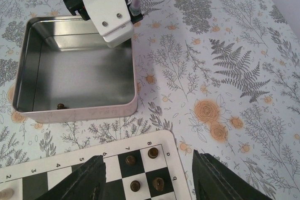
What move in the plane at right angles to the fingers makes the tool tip face the board at (33, 170) head-on?
A) left 0.19 m, up 0.15 m
B) left 0.19 m, down 0.15 m
C) right 0.19 m, up 0.15 m
D) right 0.19 m, down 0.15 m
B
What's the approach distance from the fingertips to the board at (33, 170)?
A) 0.21 m
B) 0.05 m
C) 0.08 m
D) 0.13 m
D
